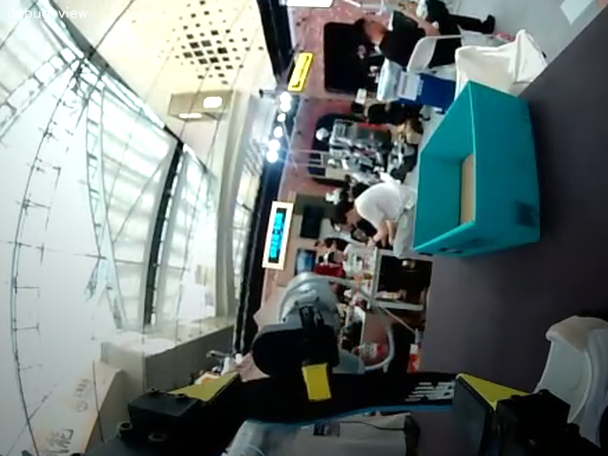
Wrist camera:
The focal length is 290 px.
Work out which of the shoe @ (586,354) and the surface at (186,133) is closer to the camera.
The shoe @ (586,354) is nearer the lens.

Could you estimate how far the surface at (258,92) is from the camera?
Close to 6.7 m.

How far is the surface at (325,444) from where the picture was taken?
The surface at (325,444) sits about 0.8 m away.

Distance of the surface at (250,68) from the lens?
The depth is 6.2 m.

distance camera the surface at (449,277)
It's 0.8 m away.

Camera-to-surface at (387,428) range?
Around 0.9 m.

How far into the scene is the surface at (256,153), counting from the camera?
Approximately 7.5 m.

